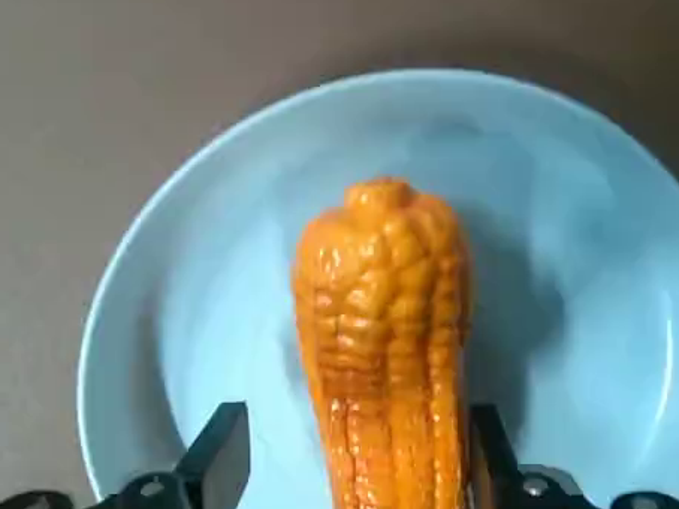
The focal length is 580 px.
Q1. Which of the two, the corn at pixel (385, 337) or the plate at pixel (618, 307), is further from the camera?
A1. plate

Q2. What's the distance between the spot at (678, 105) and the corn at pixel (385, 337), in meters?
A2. 0.117

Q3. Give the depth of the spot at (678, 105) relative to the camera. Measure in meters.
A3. 0.161

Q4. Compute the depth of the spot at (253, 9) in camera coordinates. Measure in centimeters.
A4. 15.4

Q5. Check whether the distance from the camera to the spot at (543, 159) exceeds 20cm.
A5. no

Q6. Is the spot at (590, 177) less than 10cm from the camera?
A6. no

